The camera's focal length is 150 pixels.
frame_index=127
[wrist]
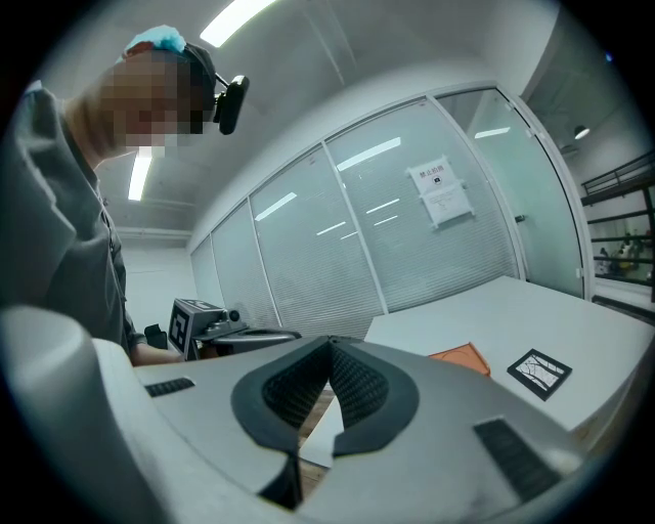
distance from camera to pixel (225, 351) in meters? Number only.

0.15

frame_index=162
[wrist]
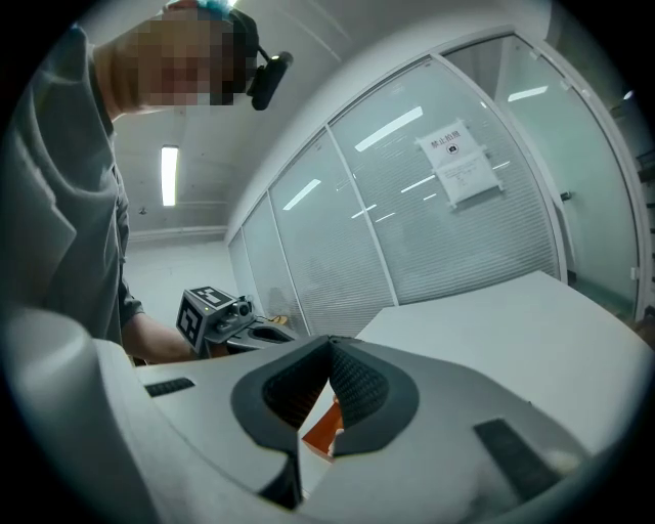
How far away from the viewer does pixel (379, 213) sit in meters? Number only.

1.02

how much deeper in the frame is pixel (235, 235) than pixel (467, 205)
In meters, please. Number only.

2.13

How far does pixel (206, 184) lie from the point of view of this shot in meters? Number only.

2.52

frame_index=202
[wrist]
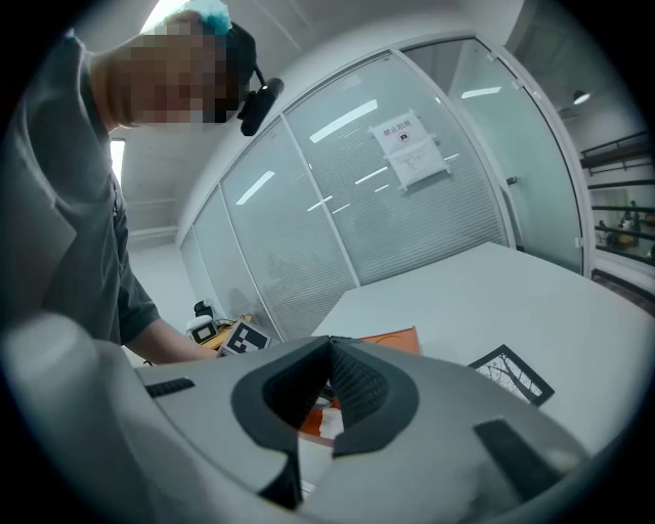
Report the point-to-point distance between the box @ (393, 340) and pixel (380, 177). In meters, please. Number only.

0.94

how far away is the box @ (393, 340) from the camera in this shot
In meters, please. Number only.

0.33

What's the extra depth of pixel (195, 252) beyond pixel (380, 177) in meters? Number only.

1.21

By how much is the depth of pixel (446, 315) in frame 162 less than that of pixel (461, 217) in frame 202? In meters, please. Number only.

0.16

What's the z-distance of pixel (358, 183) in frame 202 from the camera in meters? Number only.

0.97

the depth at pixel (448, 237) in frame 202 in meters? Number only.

0.82

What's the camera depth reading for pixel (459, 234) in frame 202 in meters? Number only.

0.78

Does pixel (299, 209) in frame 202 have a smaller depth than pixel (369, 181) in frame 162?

No

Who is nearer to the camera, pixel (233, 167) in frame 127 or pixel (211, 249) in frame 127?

pixel (233, 167) in frame 127

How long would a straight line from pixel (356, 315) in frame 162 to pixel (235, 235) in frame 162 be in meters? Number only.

2.76

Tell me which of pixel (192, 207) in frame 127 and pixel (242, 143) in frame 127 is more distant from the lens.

pixel (192, 207) in frame 127

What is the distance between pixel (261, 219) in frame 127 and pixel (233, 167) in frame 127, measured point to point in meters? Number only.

1.12

